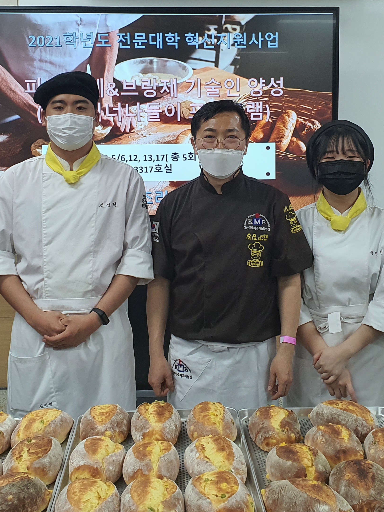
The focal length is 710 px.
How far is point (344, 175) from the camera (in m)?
2.02
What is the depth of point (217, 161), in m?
2.01
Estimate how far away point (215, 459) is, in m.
1.46
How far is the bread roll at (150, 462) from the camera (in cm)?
151.9
